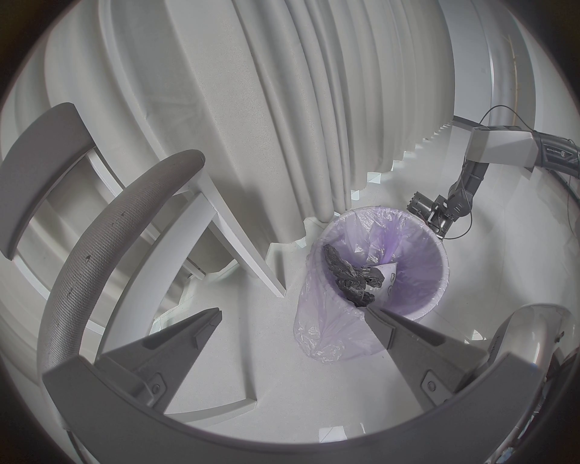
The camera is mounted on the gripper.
the spot at [282, 345] distance from viewpoint: 0.372 metres
the spot at [172, 232] depth value: 0.153 metres
viewer distance to the spot at [388, 179]: 0.746 metres
the spot at [243, 162] depth: 0.380 metres
the spot at [343, 178] vs the spot at [191, 336] closest: The spot at [191, 336]
